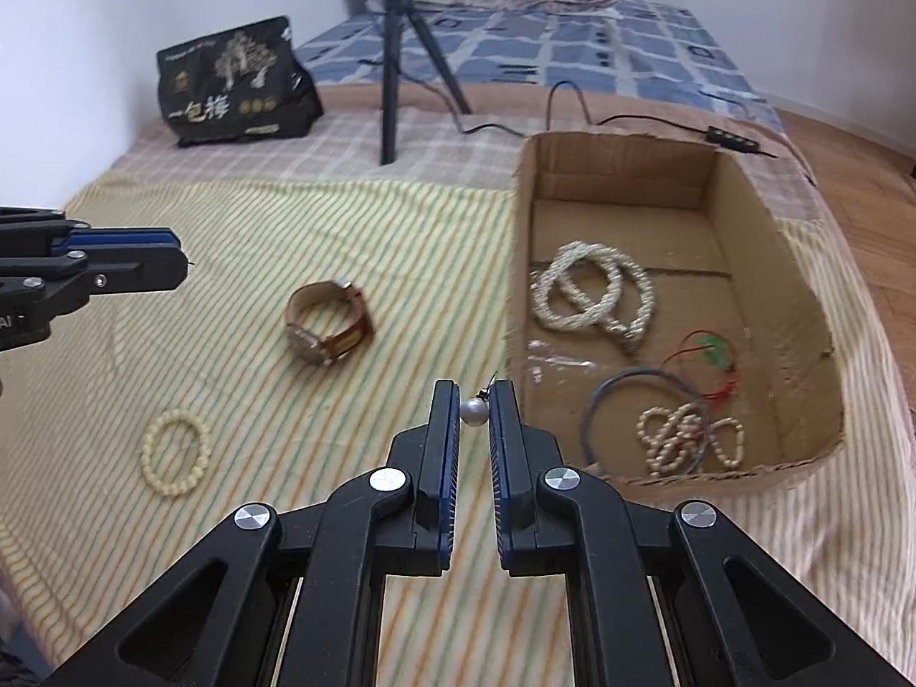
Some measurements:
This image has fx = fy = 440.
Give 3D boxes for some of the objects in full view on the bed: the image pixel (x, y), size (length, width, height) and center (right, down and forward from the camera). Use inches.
- brown wristwatch: [310, 348], [2.4, 2.1, 0.7], [-3.3, -0.6, 11.0] in

